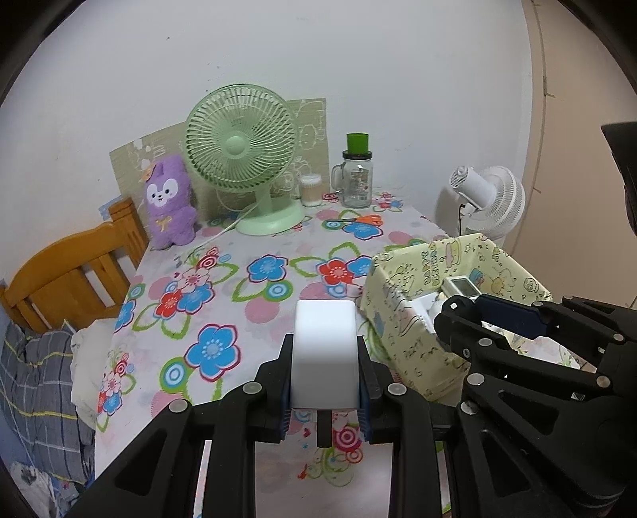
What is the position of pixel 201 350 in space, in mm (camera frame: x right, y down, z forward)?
(-164, 99, 298)

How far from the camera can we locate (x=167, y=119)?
415 mm

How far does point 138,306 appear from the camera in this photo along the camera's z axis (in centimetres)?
36.9

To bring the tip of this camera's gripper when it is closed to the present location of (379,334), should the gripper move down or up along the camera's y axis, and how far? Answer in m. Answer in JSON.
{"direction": "down", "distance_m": 0.033}

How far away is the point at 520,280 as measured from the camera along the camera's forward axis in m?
0.243

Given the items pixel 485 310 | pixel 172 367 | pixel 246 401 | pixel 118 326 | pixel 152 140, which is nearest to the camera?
pixel 246 401

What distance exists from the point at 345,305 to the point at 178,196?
0.543 m

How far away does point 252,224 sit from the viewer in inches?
20.74

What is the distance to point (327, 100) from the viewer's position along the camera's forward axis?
523 mm

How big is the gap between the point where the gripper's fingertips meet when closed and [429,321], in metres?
0.195

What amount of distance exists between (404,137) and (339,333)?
767mm

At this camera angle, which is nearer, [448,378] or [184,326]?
[448,378]

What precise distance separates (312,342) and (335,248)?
1.241 ft

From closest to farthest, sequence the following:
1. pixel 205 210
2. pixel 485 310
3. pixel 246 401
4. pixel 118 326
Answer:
pixel 246 401
pixel 485 310
pixel 118 326
pixel 205 210

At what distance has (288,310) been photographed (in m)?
0.349

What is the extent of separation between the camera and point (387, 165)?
27.39 inches

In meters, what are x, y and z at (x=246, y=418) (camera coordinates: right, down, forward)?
(-0.023, 0.043, 0.064)

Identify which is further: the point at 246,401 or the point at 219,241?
the point at 219,241

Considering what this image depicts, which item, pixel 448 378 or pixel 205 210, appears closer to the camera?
pixel 448 378

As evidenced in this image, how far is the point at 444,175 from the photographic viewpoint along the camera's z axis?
77.7 cm

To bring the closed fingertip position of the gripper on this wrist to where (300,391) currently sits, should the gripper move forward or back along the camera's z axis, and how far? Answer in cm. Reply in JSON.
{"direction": "back", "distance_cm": 4.8}

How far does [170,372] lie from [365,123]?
0.733 m

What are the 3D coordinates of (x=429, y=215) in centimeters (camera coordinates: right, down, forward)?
(42.4, -24.8, 87.3)

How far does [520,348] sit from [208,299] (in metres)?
0.490

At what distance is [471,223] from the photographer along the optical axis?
0.728 m

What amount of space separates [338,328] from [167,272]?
47.8 centimetres

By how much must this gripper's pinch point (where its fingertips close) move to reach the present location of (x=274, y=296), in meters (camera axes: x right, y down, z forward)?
(-0.072, -0.007, 0.242)
